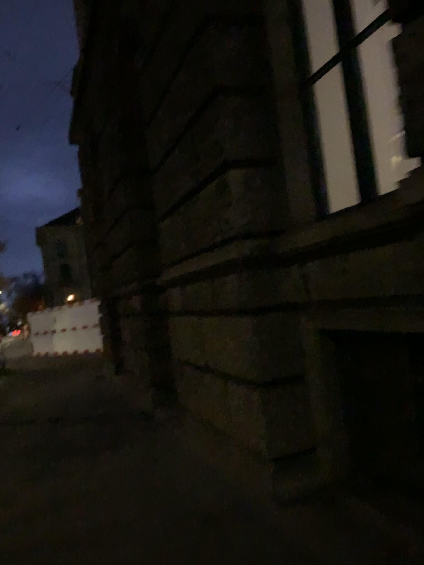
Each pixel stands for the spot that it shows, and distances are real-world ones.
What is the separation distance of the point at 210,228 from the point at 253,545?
87.2 inches

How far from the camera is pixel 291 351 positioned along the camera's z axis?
3.48 metres

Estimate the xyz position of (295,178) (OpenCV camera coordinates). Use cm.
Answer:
(59, -73, 355)

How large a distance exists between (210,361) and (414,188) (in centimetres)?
274

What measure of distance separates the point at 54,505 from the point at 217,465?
52.3 inches

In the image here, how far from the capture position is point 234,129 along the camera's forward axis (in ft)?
11.3

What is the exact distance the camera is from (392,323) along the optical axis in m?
2.66

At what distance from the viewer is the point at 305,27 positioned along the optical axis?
3711mm

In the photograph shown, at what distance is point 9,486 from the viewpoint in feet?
14.8

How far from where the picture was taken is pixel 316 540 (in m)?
2.78

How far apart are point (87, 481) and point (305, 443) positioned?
2.05 metres

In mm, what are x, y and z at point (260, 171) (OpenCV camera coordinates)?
(336, -769, 3514)

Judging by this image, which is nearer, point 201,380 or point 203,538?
point 203,538

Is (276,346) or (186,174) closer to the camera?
(276,346)

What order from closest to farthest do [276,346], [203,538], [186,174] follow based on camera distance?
[203,538] → [276,346] → [186,174]

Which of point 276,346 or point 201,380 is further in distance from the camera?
point 201,380

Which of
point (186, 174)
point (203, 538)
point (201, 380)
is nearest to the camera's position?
point (203, 538)

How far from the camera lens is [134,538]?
10.5 ft

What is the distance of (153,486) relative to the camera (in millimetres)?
4119

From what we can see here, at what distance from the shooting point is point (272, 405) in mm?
3492

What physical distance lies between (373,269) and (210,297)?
1.67m

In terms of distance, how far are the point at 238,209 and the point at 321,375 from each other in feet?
4.15

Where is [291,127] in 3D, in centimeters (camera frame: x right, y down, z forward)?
(56, -110, 356)
